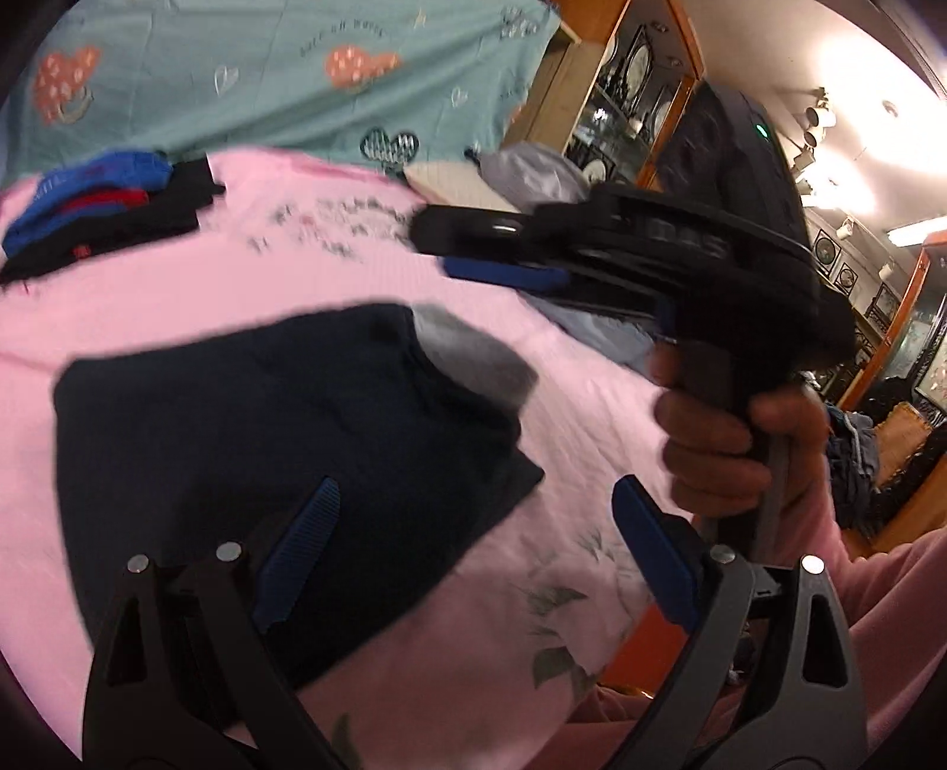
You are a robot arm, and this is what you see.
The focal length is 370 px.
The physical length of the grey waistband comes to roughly 73 millimeters.
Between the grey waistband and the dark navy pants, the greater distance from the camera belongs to the grey waistband.
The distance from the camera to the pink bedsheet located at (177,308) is 224 millimeters.
